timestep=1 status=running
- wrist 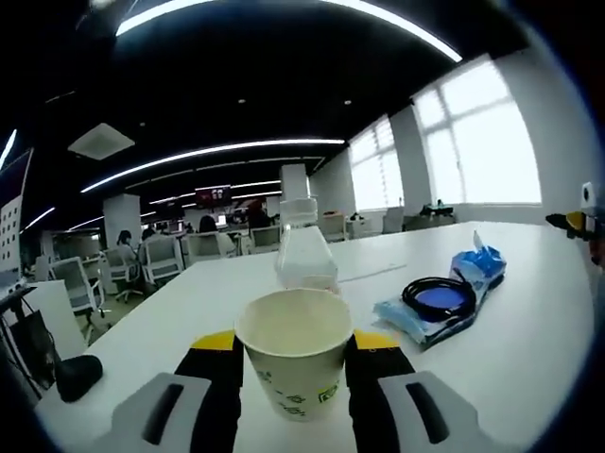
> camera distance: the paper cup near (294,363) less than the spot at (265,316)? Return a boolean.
true
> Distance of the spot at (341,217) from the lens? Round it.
3.0 metres
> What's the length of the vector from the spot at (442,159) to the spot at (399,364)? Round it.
3.1 metres
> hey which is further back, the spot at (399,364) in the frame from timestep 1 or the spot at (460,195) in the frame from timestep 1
the spot at (460,195) in the frame from timestep 1
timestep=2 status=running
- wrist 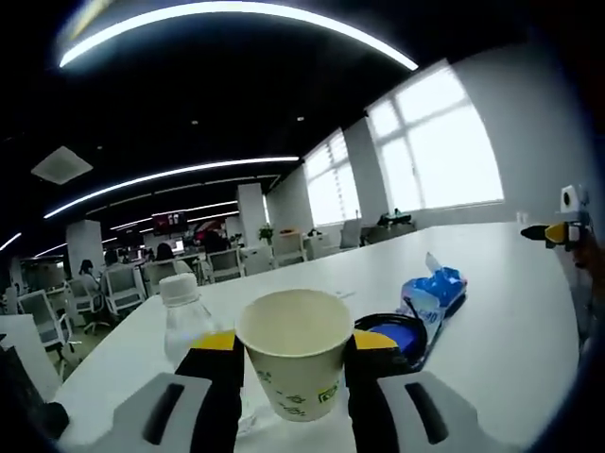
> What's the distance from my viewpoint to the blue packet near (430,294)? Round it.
0.3 metres
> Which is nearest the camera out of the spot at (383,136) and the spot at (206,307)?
the spot at (206,307)
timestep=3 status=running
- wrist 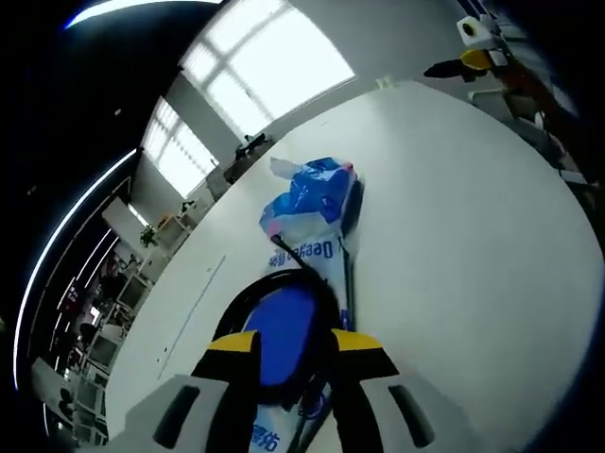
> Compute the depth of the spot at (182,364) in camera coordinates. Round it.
0.2 metres
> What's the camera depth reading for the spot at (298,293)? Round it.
0.2 metres
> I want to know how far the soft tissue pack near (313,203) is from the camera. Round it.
0.2 metres
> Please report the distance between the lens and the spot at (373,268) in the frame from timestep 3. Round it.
0.2 metres
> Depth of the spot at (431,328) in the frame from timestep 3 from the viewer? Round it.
0.1 metres
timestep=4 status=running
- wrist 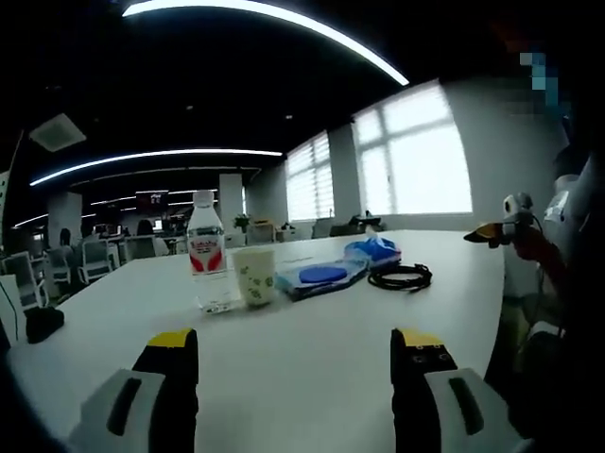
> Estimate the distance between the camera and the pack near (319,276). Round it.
0.4 metres
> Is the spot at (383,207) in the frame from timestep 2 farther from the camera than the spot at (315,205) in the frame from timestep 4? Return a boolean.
false
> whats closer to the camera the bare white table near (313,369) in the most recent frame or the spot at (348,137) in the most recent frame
the bare white table near (313,369) in the most recent frame
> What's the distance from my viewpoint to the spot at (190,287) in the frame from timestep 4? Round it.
0.4 metres
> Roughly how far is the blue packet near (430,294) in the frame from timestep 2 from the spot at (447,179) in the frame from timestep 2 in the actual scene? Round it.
2.4 metres
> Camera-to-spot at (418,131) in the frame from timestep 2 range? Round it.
2.1 metres
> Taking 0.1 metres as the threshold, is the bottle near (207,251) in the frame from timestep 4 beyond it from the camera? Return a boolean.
true
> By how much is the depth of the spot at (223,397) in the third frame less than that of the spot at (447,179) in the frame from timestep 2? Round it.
1.9 metres
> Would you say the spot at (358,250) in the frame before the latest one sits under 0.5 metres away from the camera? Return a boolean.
true
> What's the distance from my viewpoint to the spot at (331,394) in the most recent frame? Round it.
0.1 metres
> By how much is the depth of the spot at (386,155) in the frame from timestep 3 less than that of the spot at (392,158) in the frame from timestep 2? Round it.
2.4 metres
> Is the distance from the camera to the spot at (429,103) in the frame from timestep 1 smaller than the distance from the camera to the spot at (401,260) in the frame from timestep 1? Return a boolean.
false
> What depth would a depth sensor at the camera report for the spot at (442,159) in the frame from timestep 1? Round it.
2.1 metres
